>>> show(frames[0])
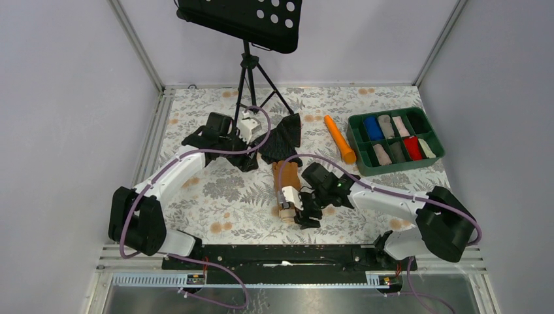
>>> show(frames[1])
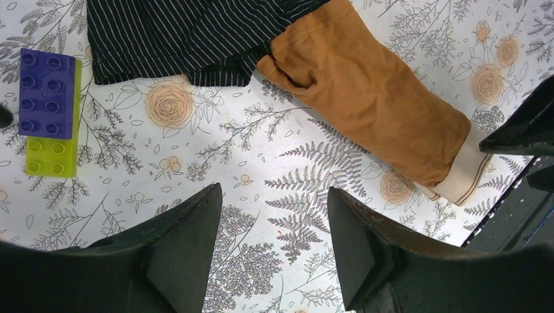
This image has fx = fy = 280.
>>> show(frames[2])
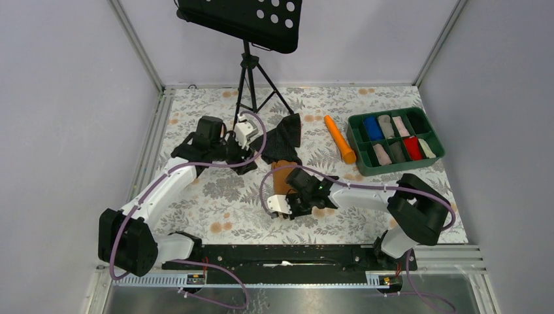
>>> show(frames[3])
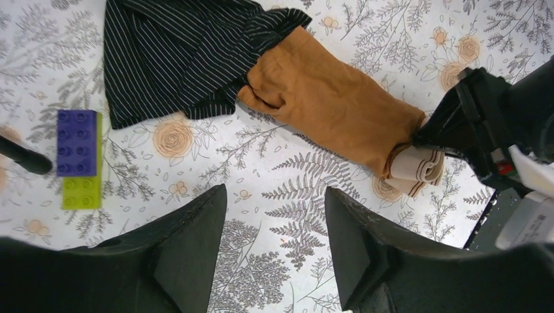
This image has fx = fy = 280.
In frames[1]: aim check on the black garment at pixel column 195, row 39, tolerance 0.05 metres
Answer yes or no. no
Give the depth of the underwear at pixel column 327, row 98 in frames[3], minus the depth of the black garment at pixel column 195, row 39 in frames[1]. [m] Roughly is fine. 0.06 metres
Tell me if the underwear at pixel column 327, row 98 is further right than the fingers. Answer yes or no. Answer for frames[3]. yes
